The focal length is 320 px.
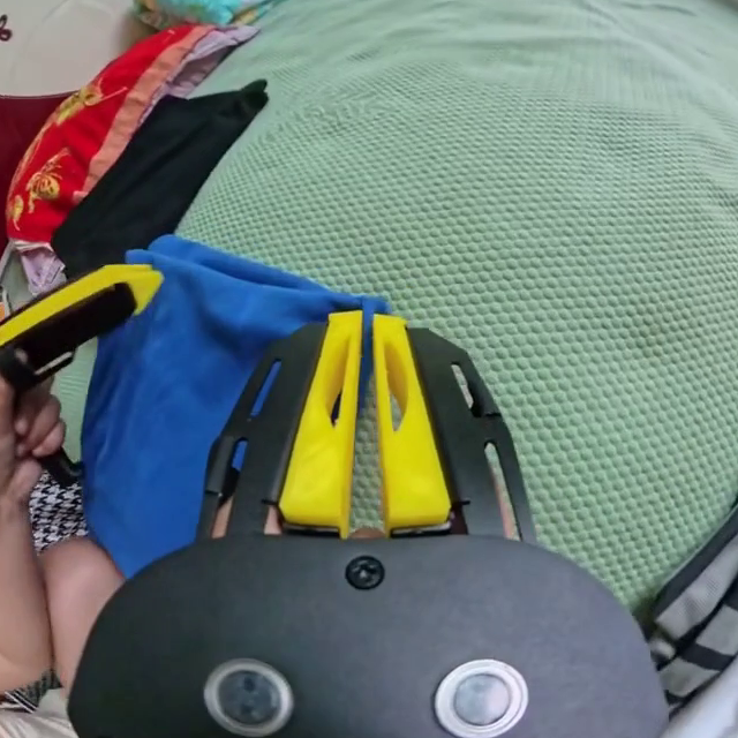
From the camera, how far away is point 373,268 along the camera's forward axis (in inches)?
7.58

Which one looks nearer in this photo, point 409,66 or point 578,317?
point 578,317

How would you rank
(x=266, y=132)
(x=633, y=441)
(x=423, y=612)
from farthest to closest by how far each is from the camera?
(x=266, y=132), (x=633, y=441), (x=423, y=612)

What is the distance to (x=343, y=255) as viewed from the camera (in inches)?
7.86

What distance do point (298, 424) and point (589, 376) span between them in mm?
152

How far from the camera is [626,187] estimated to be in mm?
151

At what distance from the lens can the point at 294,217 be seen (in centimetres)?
21.8

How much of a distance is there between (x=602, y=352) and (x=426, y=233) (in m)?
0.126

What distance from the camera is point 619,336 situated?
14.6 cm

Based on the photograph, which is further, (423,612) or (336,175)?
(336,175)

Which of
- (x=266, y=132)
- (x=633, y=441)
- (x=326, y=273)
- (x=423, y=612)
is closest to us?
(x=423, y=612)

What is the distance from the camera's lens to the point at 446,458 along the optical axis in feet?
0.237

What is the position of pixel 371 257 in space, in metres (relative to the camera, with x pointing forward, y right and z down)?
(0.194, 0.002, -0.069)

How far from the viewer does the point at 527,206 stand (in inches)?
6.71

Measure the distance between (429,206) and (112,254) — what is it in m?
0.328

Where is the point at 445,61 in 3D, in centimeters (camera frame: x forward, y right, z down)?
(21.0, 7.1, -28.6)

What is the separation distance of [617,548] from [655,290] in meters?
0.148

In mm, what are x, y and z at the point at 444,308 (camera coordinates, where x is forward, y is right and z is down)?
(176, 42, -34)

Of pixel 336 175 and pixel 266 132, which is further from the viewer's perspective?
pixel 266 132

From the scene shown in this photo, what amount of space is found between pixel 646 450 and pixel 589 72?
317 millimetres

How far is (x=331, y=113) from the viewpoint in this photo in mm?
234

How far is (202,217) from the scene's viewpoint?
0.251m

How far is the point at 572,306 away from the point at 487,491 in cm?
14.0
